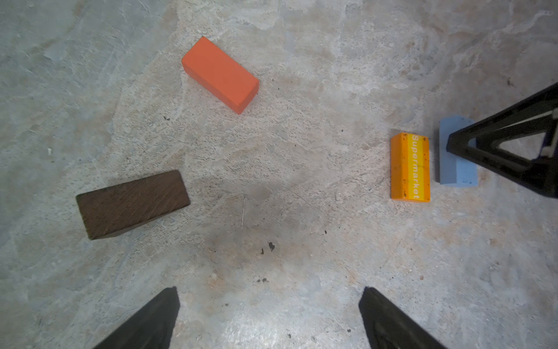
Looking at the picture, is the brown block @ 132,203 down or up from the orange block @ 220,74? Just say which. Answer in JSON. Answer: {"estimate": "down"}
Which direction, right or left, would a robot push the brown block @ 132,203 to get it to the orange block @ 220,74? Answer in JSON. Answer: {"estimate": "right"}
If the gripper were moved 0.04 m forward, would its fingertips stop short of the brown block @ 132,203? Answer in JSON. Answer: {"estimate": true}
